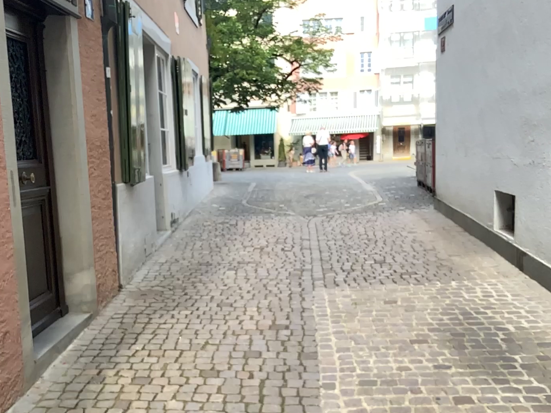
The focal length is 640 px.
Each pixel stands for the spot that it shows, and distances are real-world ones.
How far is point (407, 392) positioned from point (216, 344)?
1254 millimetres

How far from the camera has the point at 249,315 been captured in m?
4.48

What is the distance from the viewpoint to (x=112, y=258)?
16.1 ft

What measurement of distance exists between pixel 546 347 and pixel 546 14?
98.9 inches

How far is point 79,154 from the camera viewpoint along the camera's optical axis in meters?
4.35

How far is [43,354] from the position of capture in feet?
11.8

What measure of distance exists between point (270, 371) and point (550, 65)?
9.96 feet

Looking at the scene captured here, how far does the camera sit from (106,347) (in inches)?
151

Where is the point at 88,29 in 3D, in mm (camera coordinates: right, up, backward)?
(-1312, 1241, -4477)

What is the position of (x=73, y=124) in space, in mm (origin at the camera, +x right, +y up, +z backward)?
(-1372, 556, -4307)

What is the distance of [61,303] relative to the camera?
4204 millimetres

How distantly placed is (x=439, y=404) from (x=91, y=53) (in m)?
3.28

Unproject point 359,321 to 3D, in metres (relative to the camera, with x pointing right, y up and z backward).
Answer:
(0.56, -0.77, -4.27)

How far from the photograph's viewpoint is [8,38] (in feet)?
10.4

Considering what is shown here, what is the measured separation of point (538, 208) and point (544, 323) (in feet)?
3.99

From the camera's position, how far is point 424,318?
4258 millimetres

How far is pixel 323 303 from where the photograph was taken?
15.5 ft
